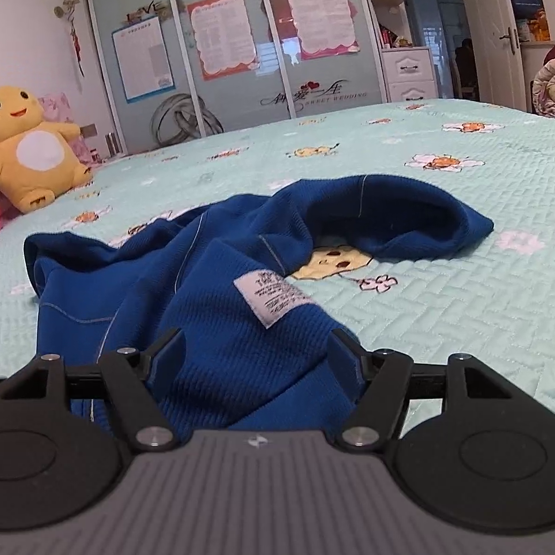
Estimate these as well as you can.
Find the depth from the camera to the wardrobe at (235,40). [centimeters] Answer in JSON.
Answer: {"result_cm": 217.2}
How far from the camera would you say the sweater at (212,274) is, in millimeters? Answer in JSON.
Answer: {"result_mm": 239}
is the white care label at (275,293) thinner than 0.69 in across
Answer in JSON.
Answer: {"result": false}
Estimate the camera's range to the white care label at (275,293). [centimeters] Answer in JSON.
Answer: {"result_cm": 21.0}
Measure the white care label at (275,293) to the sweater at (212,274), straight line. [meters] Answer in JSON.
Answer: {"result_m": 0.052}
